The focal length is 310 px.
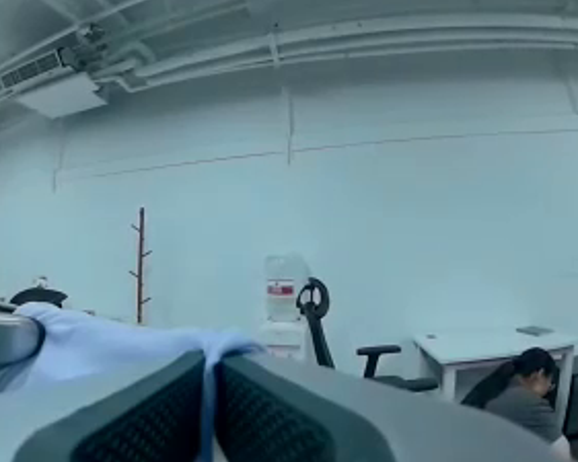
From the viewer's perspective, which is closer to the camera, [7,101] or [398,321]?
[398,321]

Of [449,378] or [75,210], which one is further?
[75,210]

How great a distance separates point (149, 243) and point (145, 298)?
1.510ft

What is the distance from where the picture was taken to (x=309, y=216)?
2.242 metres

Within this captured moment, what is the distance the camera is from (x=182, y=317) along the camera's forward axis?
7.460 ft

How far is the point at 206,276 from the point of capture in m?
2.289

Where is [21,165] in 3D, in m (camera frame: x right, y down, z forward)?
(-3.126, -0.717, 2.751)

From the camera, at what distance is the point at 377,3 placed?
2189 millimetres

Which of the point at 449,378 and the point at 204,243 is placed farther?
the point at 204,243

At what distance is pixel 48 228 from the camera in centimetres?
255.9

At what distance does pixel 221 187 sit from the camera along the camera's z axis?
2.356 m

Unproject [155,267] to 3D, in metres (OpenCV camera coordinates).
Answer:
(-1.064, 0.320, 2.352)

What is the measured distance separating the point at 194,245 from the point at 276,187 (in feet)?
2.549

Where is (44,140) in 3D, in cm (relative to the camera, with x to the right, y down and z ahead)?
(-276.7, -99.5, 273.7)

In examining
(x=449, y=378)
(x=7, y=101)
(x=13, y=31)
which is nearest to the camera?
(x=449, y=378)

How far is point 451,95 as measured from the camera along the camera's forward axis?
2183 mm

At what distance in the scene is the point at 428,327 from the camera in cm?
204.4

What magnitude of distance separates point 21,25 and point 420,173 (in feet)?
11.893

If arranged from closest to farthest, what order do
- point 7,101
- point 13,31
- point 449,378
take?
point 449,378 < point 13,31 < point 7,101

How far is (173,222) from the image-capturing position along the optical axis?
2.378 meters

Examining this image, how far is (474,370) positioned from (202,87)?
9.754 ft

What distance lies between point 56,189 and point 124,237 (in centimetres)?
109.3

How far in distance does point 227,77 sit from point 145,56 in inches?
29.16
